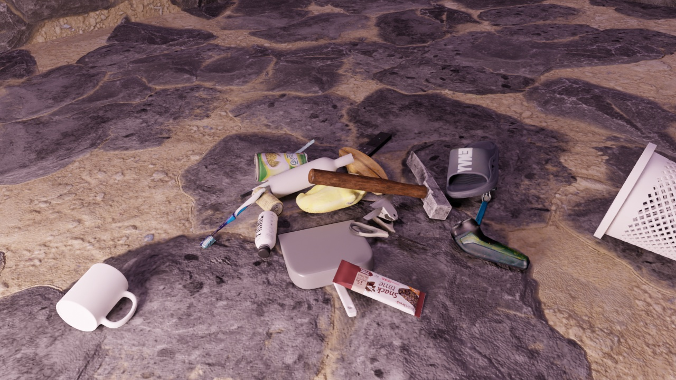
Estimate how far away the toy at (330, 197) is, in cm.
106.4
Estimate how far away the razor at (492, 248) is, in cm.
90.2
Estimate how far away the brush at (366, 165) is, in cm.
115.8
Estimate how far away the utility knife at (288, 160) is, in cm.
120.4
